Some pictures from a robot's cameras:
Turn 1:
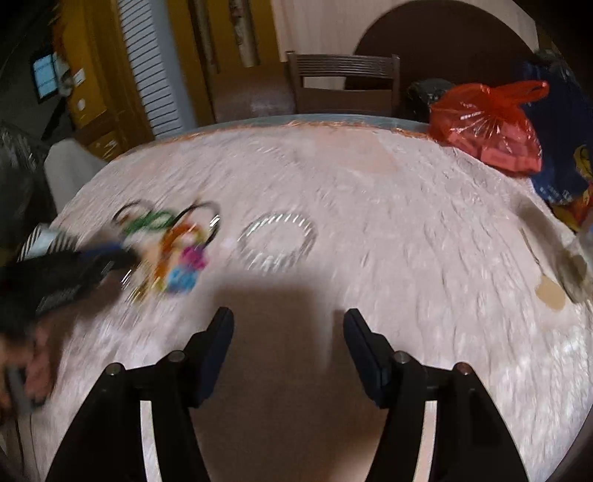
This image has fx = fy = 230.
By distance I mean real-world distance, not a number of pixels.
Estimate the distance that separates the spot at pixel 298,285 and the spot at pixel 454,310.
About 11.1 cm apart.
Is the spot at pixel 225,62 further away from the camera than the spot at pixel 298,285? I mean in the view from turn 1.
Yes.
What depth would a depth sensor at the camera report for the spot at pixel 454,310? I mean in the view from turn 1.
Close to 11.9 cm.
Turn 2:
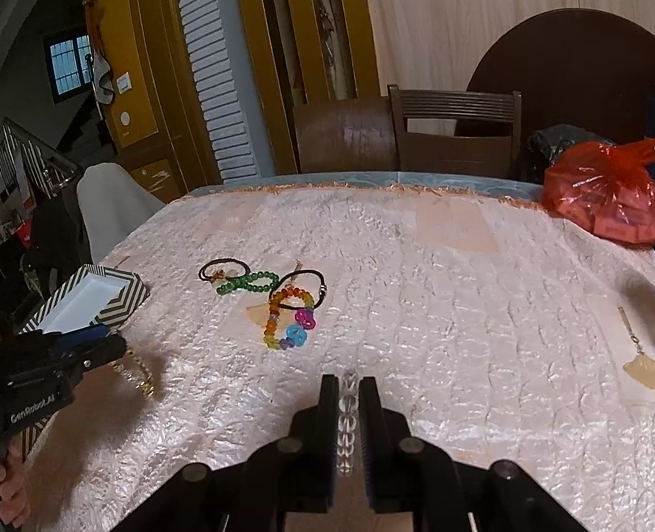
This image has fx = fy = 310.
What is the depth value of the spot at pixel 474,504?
That's 5.4 cm.
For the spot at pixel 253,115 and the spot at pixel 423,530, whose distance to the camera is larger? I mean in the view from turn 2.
Farther: the spot at pixel 253,115
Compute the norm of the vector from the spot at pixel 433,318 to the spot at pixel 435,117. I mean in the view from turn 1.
approx 36.1 cm
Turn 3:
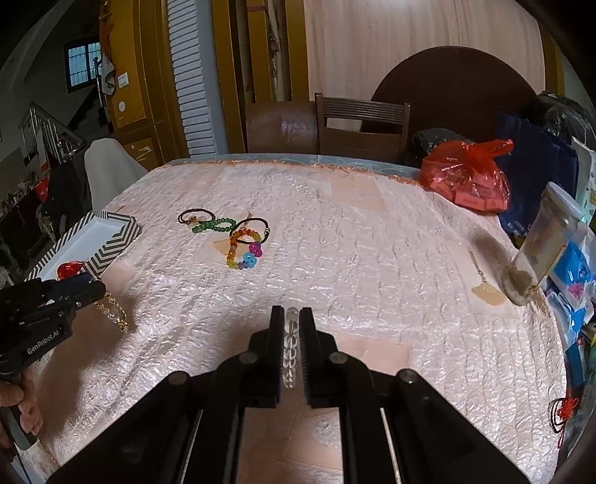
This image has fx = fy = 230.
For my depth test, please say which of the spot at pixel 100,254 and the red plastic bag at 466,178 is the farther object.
The farther one is the red plastic bag at 466,178.
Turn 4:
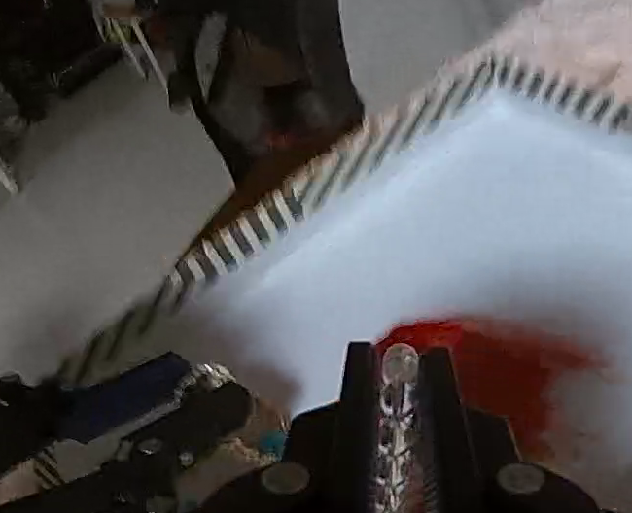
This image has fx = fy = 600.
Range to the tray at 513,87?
Roughly 33.2 cm.
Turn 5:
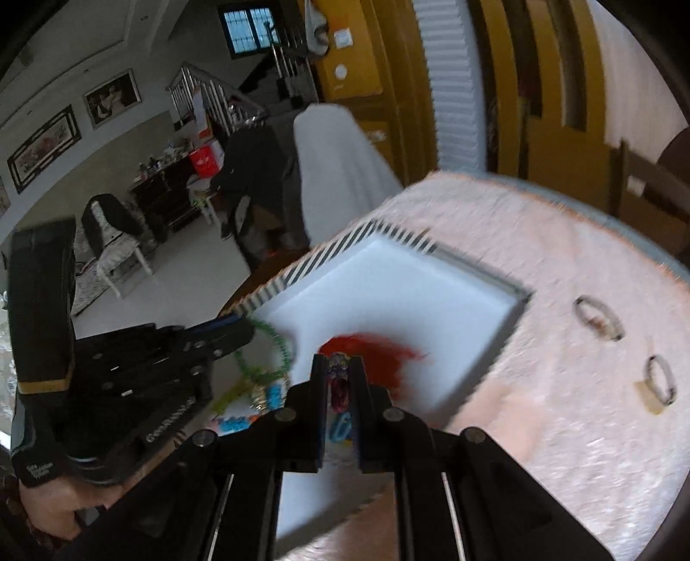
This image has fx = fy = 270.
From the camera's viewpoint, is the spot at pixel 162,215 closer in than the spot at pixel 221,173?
No.
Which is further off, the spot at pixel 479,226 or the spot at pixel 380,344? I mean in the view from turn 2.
The spot at pixel 479,226 is farther.
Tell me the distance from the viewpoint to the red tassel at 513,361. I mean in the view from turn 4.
22.6 cm.
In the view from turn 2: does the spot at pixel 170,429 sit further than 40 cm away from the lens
No.
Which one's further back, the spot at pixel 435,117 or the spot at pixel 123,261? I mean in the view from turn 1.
I'd go with the spot at pixel 435,117.
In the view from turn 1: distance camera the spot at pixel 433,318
I'd estimate 11.9 cm.
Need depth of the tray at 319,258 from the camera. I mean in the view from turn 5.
Looks like 31.7 cm.
